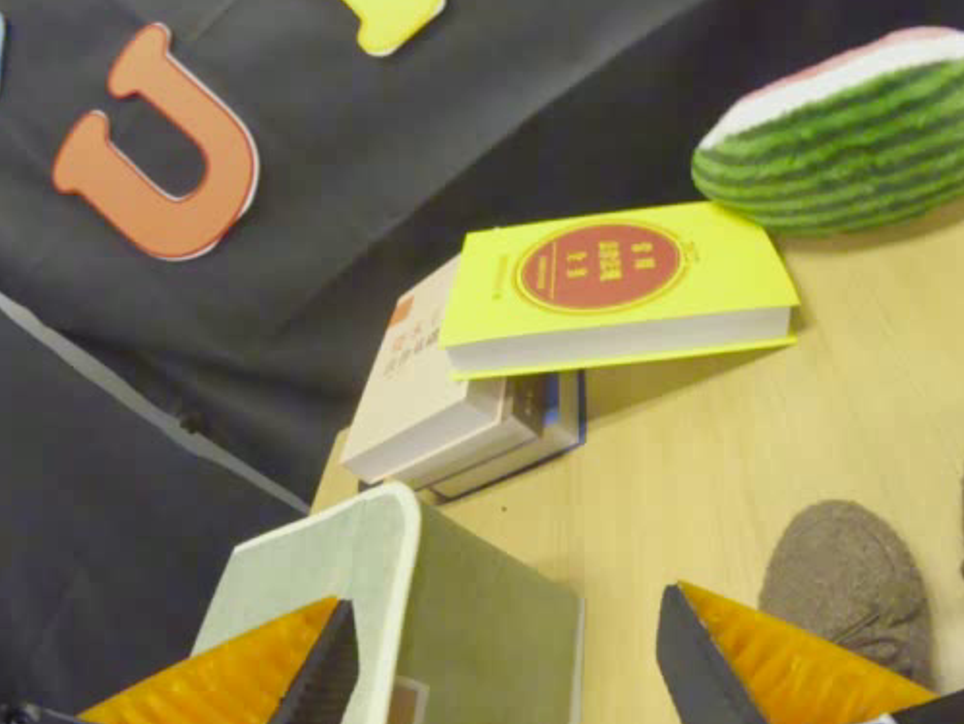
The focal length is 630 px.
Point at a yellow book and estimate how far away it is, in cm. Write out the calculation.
Position in the image: (635, 283)
Endpoints: (448, 306), (784, 268)
Apparent size = √((784 - 448)² + (306 - 268)²) = 338 px
Physical size ≈ 26.1 cm
Distance = focal length × physical size / apparent size = 630 × 26.1 / 338 = 48.6 cm
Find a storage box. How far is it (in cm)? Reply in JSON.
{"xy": [438, 709], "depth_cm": 23.7}
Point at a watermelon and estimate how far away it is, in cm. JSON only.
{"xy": [868, 138], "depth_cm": 34.6}
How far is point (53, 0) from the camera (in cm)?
55.4
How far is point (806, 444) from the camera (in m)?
0.357
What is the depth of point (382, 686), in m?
0.221
